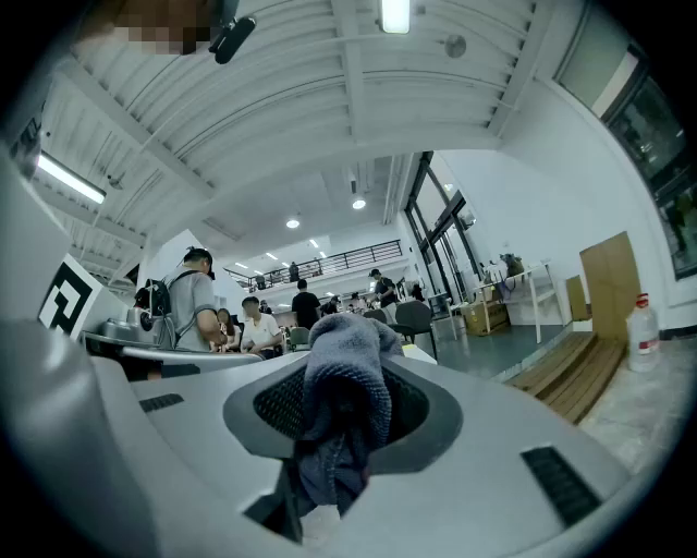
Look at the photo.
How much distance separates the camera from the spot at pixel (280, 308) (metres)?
6.753m
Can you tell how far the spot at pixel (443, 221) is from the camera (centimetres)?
396.1cm
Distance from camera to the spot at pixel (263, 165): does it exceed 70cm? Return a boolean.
true
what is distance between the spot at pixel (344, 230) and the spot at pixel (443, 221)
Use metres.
3.978m
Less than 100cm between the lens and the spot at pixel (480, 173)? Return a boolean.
false
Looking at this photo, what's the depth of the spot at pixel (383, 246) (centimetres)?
660.8cm
